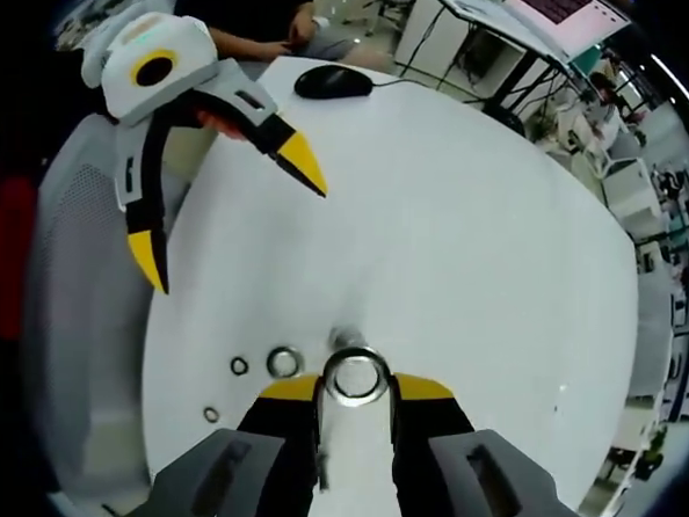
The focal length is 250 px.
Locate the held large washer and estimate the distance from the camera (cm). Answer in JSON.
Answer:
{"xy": [357, 376], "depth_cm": 21.7}

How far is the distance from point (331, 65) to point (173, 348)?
0.403 m

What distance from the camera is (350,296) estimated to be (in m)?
0.234

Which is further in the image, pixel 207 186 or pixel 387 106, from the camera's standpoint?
pixel 387 106

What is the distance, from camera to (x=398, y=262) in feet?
0.813

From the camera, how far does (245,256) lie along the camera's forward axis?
230 mm

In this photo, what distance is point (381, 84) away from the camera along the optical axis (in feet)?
1.025

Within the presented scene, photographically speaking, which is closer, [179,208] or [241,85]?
[241,85]

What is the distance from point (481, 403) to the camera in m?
0.223

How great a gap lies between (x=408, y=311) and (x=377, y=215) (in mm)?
105

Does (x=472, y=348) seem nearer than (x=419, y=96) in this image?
Yes

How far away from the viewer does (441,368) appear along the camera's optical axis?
228mm

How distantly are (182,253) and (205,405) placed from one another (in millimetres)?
161

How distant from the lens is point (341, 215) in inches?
9.92

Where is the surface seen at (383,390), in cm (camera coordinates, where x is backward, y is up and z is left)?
(-11.8, -7.1, -2.1)

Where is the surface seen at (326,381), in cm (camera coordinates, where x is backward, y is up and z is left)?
(-11.9, -6.5, 1.0)

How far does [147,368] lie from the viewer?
0.188 meters

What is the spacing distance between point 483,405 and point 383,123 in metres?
0.378
